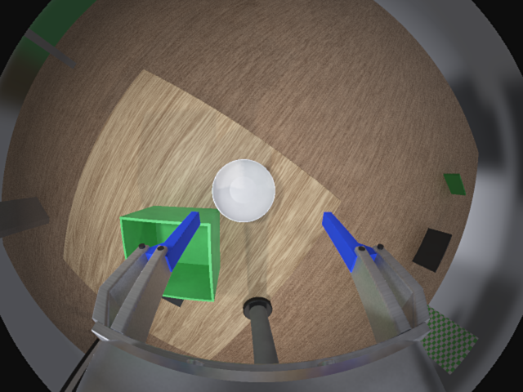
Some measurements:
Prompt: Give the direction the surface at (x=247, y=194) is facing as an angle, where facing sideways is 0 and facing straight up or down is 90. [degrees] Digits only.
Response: 90

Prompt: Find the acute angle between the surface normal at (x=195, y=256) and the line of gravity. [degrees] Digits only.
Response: 0

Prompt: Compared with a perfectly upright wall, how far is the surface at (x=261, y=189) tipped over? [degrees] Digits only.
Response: 51

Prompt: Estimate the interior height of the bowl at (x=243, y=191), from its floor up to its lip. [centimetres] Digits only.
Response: 5.0

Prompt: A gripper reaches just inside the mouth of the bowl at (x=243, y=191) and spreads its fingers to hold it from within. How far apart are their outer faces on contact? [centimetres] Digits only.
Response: 13.7

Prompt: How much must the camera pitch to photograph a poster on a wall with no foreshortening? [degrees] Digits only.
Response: 81

